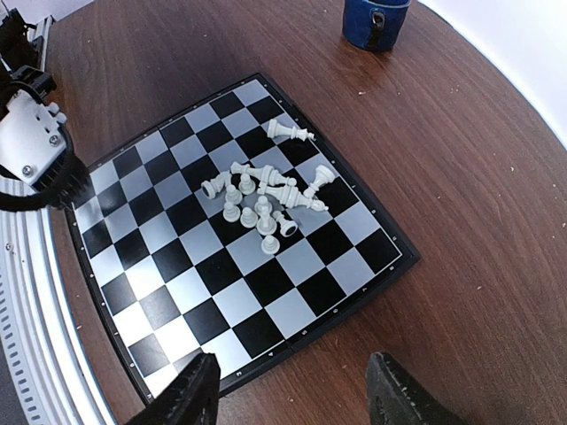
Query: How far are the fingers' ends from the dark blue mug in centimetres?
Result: 36.7 cm
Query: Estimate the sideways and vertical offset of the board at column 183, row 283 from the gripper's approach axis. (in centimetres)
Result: 9.3 cm to the left, 7.1 cm down
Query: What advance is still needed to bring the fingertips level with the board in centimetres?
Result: 13.7 cm
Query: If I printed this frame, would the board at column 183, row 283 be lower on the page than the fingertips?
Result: no
